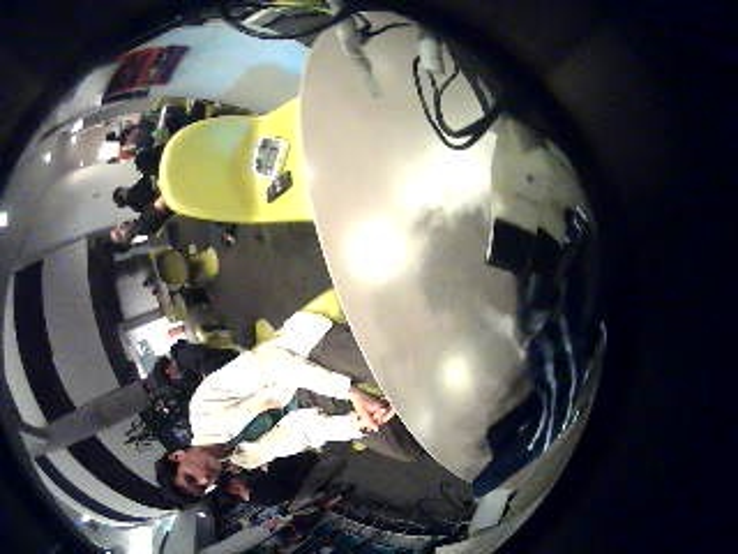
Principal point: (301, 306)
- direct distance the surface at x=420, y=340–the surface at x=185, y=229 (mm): 4066
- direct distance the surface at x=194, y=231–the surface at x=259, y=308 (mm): 2111
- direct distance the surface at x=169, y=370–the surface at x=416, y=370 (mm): 1568
